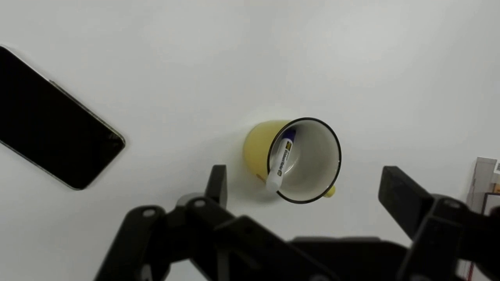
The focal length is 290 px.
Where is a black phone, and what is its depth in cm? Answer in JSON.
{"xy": [50, 121], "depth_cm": 28.4}
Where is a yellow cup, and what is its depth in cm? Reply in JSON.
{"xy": [259, 146], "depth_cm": 32.2}
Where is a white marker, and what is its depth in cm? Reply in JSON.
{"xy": [281, 162], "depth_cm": 29.8}
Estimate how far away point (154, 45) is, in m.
0.32
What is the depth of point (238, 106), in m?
0.37
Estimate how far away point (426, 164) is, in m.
0.52
